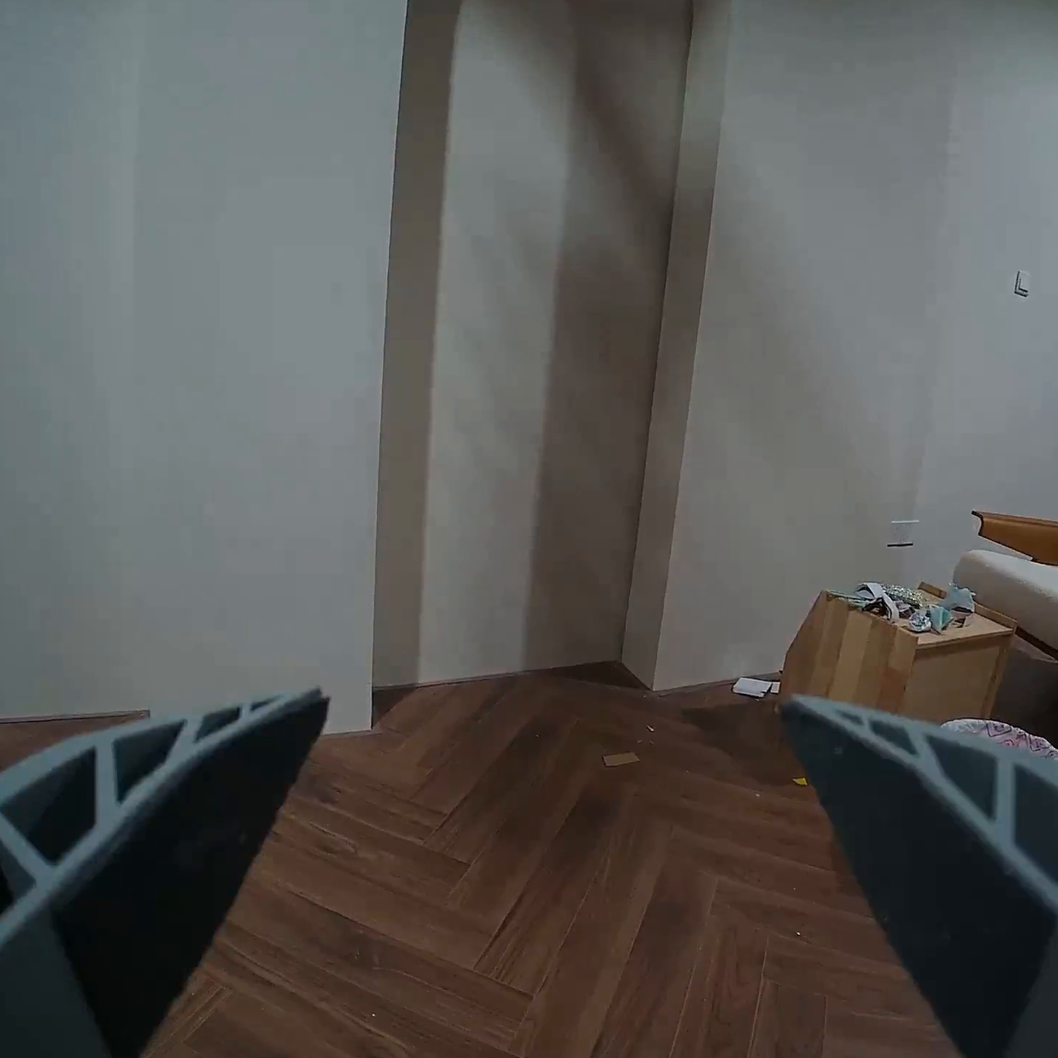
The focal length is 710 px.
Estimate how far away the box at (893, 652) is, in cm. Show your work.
Physical size ≈ 51.6 cm
Opposite edges: (796, 636), (1002, 671)
Apparent size = √((1002 - 796)² + (671 - 636)²) = 209 px
Depth = focal length × physical size / apparent size = 710 × 51.6 / 209 = 175.3 cm
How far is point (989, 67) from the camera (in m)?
2.361
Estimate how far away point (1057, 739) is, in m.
1.844
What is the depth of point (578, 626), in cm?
208.5
